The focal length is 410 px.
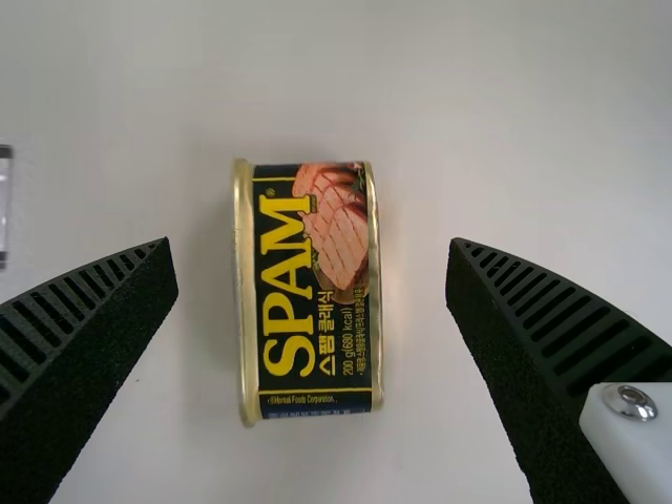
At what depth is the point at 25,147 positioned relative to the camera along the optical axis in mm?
189

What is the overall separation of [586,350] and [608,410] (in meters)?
0.018

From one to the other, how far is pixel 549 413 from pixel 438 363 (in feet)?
0.391

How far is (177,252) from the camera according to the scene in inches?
7.47

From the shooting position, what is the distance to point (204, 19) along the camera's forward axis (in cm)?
18.6

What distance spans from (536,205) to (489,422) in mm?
103

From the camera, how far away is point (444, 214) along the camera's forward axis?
0.615 feet

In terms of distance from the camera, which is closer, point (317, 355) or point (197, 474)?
point (317, 355)

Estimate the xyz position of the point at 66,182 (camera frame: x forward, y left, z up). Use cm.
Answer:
(18.9, 12.6, 3.0)

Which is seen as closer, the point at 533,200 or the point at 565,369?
the point at 565,369

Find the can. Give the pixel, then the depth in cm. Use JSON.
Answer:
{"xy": [312, 294], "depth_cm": 14.1}

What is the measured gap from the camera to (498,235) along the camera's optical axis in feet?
0.615

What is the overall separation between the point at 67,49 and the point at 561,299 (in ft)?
0.733

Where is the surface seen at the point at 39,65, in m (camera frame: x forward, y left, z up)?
(0.187, 0.137, 0.083)

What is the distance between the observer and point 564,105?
0.608 feet

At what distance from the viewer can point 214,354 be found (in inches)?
7.53

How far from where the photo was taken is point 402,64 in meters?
0.186

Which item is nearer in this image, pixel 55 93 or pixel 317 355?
pixel 317 355
